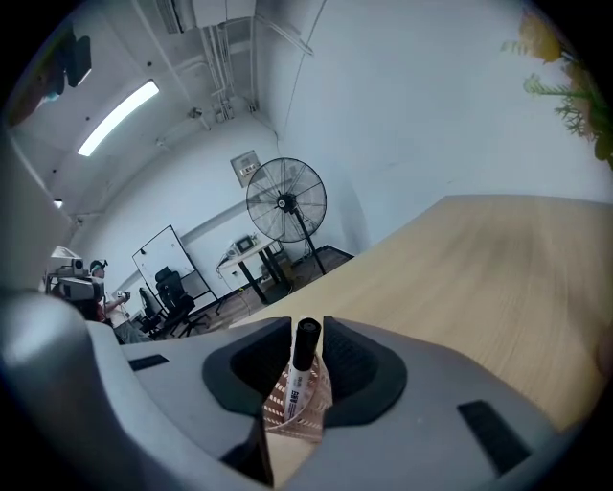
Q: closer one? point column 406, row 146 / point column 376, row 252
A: point column 376, row 252
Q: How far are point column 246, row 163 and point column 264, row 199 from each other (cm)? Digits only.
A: 153.0
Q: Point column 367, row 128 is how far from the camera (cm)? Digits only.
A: 72.7
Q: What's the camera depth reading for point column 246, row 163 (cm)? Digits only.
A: 229.2
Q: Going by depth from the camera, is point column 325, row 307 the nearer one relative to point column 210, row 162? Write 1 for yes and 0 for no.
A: 1
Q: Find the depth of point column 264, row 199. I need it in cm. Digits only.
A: 136.4
